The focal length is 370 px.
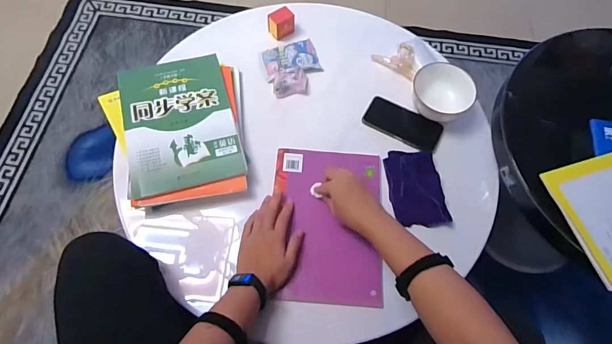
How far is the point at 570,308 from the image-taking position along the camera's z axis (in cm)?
109.3

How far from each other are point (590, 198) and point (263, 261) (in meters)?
0.570

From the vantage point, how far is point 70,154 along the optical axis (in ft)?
3.811

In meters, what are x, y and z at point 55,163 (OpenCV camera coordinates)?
(-0.778, -0.027, 1.150)

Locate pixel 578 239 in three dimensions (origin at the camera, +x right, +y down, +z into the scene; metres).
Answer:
(0.454, 0.112, 0.615)

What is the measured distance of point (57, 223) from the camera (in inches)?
41.58

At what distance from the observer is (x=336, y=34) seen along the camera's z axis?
0.895 meters

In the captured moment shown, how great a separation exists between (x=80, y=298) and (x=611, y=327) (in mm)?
1260

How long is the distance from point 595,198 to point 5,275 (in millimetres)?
1361

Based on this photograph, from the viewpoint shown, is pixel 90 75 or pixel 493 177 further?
pixel 90 75

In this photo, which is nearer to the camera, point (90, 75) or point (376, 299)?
point (376, 299)

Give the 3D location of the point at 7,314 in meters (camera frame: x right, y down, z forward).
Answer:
(-0.762, 0.365, 0.944)

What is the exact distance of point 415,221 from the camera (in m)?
0.705

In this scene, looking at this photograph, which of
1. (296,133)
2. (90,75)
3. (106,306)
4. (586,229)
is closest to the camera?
(106,306)

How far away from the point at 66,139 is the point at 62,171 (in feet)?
0.386

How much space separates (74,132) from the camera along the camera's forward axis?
47.52 inches

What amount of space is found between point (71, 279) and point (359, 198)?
0.446 meters

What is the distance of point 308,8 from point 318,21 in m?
0.039

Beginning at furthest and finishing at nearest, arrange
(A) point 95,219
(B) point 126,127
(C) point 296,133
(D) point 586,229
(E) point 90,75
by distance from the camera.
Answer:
(E) point 90,75 → (A) point 95,219 → (C) point 296,133 → (B) point 126,127 → (D) point 586,229

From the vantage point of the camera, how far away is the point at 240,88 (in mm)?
821

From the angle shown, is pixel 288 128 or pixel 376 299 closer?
pixel 376 299

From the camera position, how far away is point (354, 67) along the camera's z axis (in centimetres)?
85.7

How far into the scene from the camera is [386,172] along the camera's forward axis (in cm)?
75.2
